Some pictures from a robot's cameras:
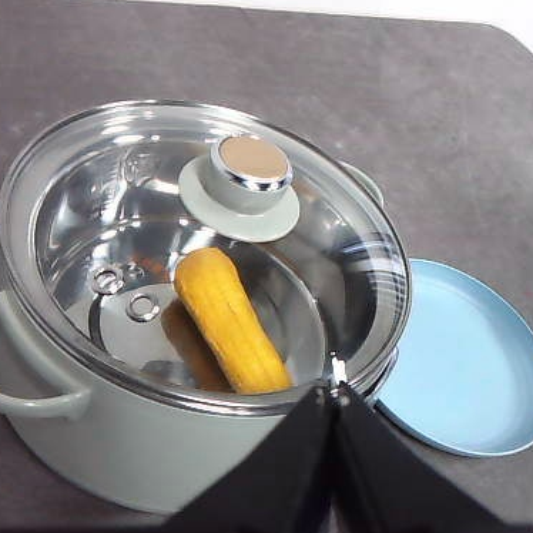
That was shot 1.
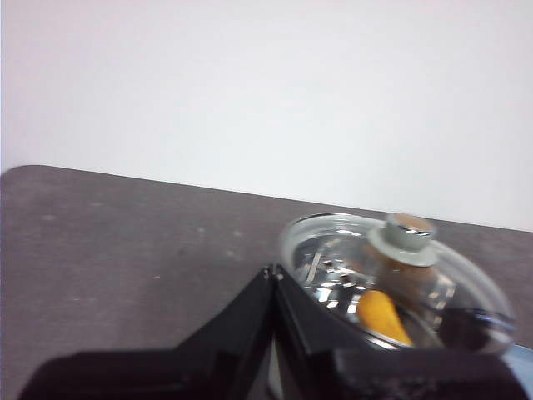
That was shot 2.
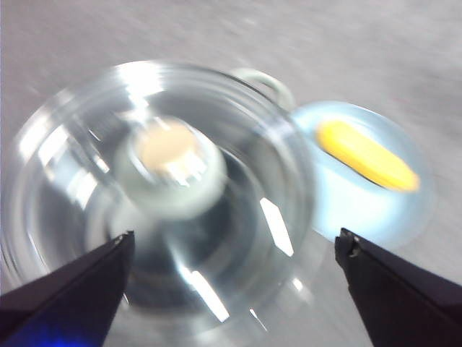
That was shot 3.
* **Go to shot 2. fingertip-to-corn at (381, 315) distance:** 309 mm
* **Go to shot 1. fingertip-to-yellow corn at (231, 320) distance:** 283 mm
